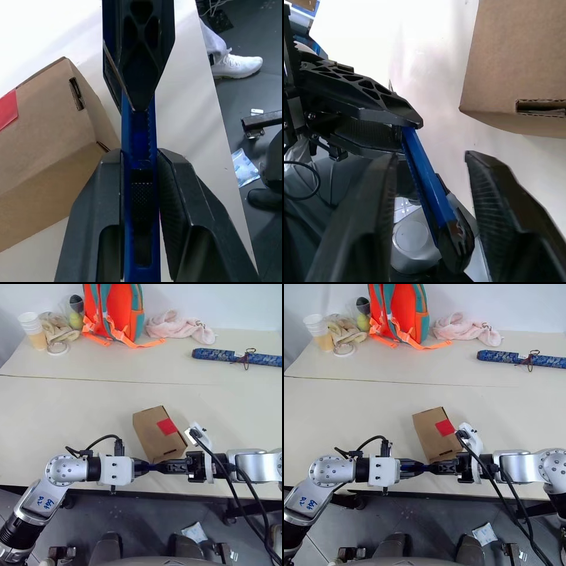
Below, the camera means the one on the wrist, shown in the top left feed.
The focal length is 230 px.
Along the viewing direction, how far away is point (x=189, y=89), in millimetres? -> 212 mm.
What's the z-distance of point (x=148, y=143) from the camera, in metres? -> 0.092 m.
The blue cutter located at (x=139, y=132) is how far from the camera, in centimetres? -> 9.3 cm.
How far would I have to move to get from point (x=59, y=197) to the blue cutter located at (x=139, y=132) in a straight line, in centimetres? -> 9.6 cm.
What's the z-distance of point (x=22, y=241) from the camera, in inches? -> 7.2 in.
